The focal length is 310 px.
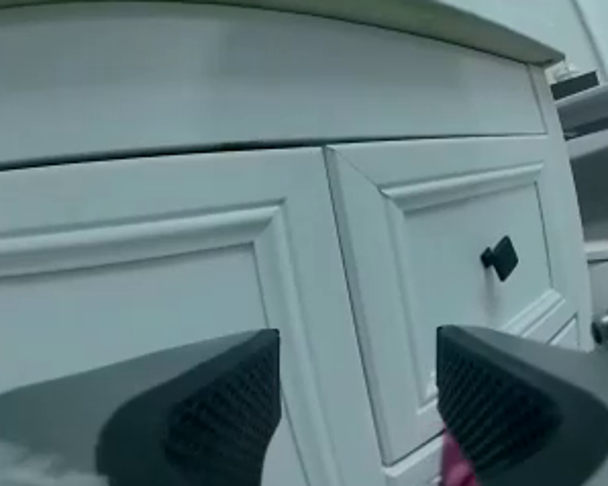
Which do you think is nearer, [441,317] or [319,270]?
[319,270]

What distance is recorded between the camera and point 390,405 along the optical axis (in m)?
0.201

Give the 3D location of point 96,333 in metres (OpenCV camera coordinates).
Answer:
(-0.102, 0.048, 0.144)

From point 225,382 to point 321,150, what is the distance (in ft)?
0.450

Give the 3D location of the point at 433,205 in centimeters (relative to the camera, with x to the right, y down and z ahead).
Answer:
(9.4, -2.5, 21.2)

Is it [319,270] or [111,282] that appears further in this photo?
[319,270]

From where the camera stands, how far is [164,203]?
149mm

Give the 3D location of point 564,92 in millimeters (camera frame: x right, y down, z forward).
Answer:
(657, -351, 547)

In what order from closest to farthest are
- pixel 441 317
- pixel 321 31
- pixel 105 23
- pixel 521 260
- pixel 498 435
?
pixel 498 435
pixel 105 23
pixel 321 31
pixel 441 317
pixel 521 260

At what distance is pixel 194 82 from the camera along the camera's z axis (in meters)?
0.149

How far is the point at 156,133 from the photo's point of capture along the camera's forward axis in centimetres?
14.5

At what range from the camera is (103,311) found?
5.72 inches

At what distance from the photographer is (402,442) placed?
0.674 feet

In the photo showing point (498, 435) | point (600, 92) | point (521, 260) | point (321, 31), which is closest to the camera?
point (498, 435)

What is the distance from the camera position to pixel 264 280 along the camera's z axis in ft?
0.561

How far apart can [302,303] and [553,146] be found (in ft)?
1.134

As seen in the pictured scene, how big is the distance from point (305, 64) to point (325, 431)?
228mm

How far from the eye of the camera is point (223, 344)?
0.092m

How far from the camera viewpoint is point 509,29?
0.661 feet

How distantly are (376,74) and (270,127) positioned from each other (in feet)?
0.300

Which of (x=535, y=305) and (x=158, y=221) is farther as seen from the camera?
(x=535, y=305)

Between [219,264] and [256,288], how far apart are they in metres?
0.024

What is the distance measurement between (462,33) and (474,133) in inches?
3.72
